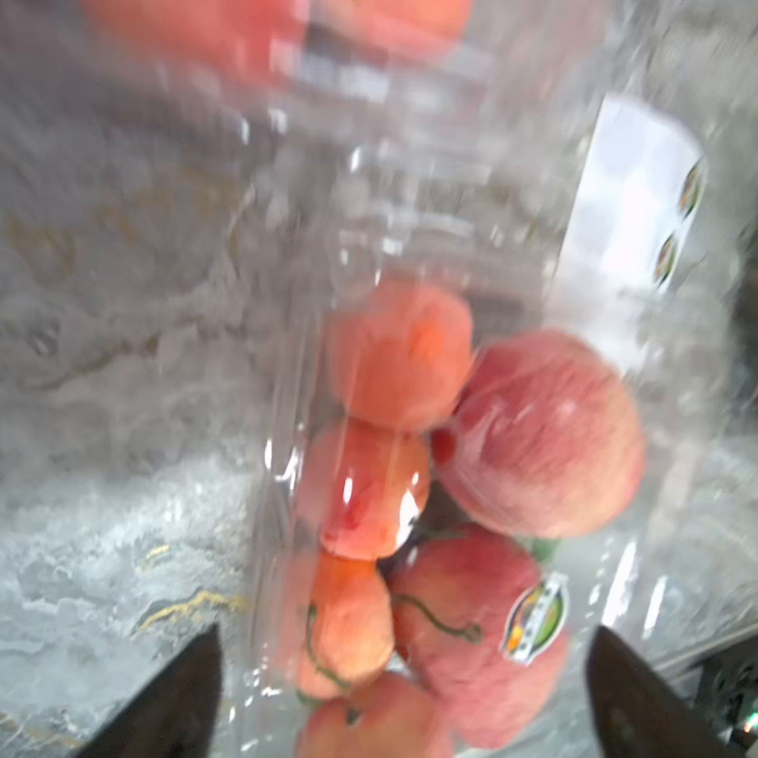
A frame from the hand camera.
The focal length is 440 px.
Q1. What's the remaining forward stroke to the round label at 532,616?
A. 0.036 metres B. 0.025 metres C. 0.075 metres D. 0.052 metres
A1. A.

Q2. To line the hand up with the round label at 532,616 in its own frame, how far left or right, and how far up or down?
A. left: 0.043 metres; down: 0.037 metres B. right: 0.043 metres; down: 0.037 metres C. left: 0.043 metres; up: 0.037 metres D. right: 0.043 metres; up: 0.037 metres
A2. B.

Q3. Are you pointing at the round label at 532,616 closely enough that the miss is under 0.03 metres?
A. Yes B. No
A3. B.

